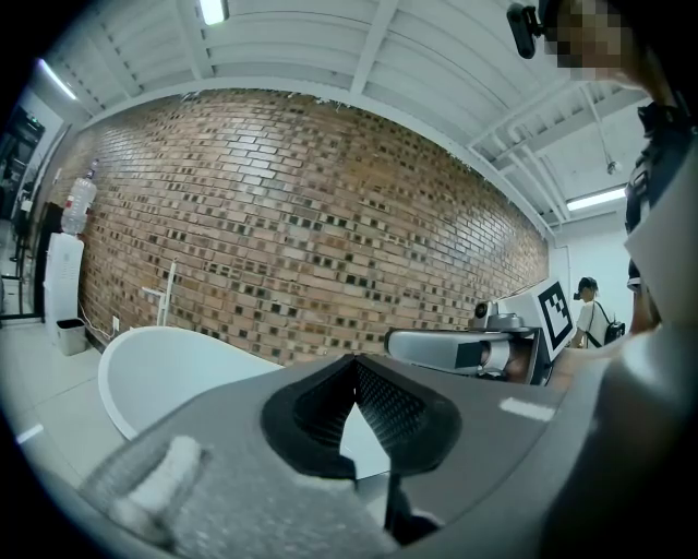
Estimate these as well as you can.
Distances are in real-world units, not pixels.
How far does point x=229, y=177 sit from point x=426, y=311? -> Somewhere around 148.8 cm.
Which is closest to the camera between point x=267, y=265 and point x=455, y=212? -> That's point x=267, y=265.
Compute the depth of point x=340, y=263 in camera coordinates. -> Roughly 89.0 cm from the viewpoint.
Please identify which of point x=426, y=140 and point x=223, y=240 is nearest the camera. -> point x=223, y=240
